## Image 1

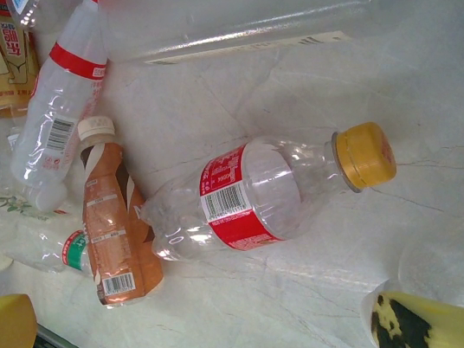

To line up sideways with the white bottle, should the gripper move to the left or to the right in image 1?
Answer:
left
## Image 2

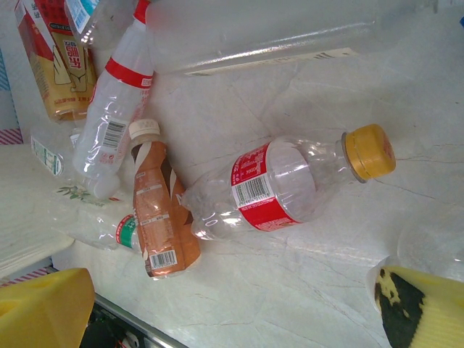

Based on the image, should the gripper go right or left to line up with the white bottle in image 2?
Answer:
left
